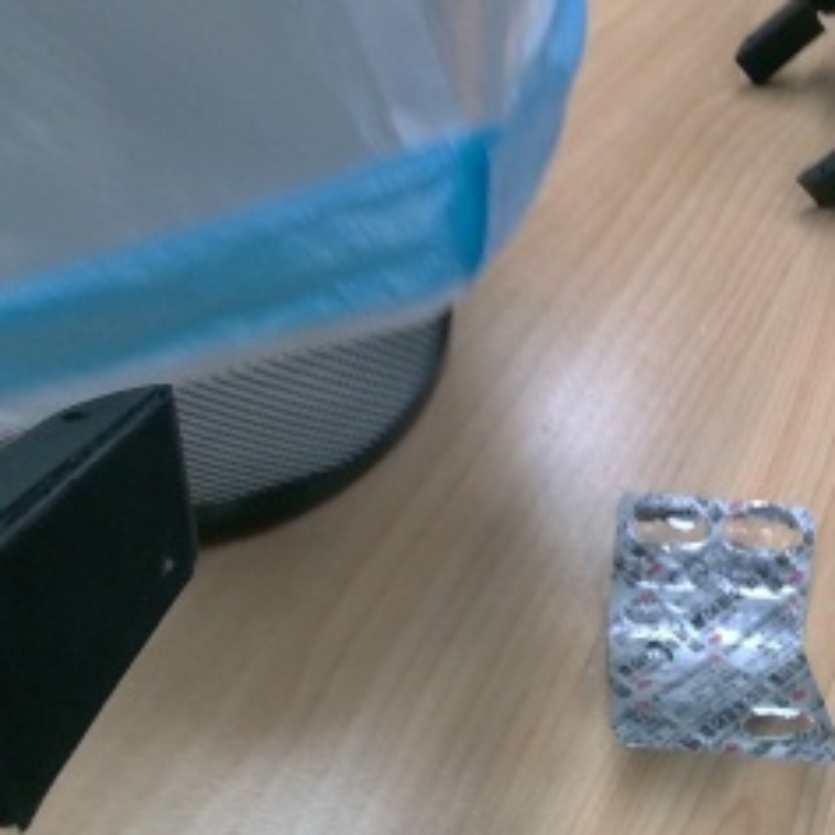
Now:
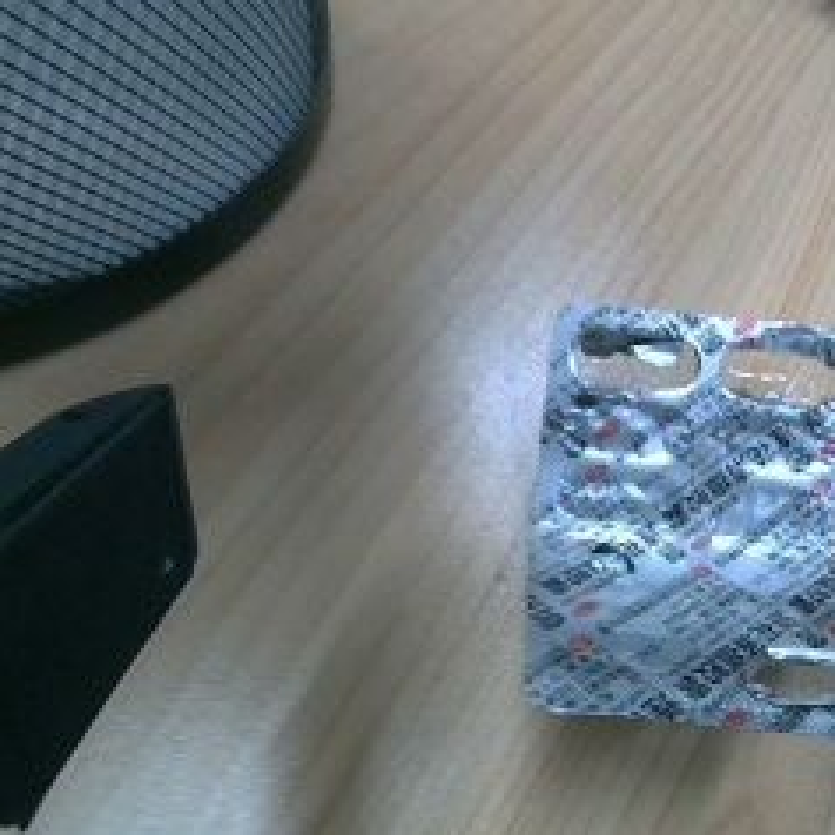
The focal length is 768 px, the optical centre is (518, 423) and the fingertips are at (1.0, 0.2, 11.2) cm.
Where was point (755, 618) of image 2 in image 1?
[746, 688]
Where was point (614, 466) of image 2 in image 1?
[658, 592]
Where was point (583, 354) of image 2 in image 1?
[636, 522]
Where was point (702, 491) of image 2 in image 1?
[714, 606]
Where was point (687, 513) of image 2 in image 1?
[705, 620]
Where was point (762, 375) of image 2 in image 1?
[749, 533]
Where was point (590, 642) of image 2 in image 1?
[647, 705]
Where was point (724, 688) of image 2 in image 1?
[725, 732]
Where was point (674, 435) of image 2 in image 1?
[695, 571]
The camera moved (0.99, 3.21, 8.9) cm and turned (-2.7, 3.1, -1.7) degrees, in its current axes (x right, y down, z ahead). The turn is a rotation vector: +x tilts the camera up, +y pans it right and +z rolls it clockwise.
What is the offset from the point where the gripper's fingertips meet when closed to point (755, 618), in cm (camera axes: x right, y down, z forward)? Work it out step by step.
Same point in image 1: (746, 688)
Lens distortion: small
Corrected for the turn = (746, 688) rotated by (2.7, -3.1, 1.7) degrees = (691, 651)
Shift in x = 691 - 755 = -64 px
Pixels from centre = 691 - 518 = 173 px
Depth = (focal length * move right - pixels from centre * move ahead) / shift = (768 * 0.99 - 173 * 8.9) / (-64) = (760.32 - 1539.7) / (-64) = -779.38 / (-64) = 12.2 cm
Right of the camera = (x - centre x) * depth / focal length = (755 - 518) * 12.2 / 768 = 3.8 cm
Down from the camera = (y - centre y) * depth / focal length = (618 - 423) * 12.2 / 768 = 3.1 cm
From the fingertips = (right, down, depth) - fingertips = (3.8, 3.1, 12.2) - (1.0, 0.2, 11.2) = (2.8, 2.9, 1.0) cm
Between the fingers? no
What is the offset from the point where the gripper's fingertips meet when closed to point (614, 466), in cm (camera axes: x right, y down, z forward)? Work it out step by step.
Same point in image 1: (658, 592)
Lens distortion: small
Corrected for the turn = (658, 592) rotated by (2.7, -3.1, 1.7) degrees = (610, 557)
Shift in y = 557 - 466 = 91 px
Pixels from centre = 557 - 423 = 134 px
Depth = (focal length * move down - pixels from centre * move ahead) / shift = (768 * 3.21 - 134 * 8.9) / 91 = (2465.28 - 1192.6) / 91 = 1272.68 / 91 = 14.0 cm
Right of the camera = (x - centre x) * depth / focal length = (614 - 518) * 14.0 / 768 = 1.8 cm
Down from the camera = (y - centre y) * depth / focal length = (466 - 423) * 14.0 / 768 = 0.8 cm
From the fingertips = (right, down, depth) - fingertips = (1.8, 0.8, 14.0) - (1.0, 0.2, 11.2) = (0.8, 0.6, 2.8) cm
Between the fingers? no
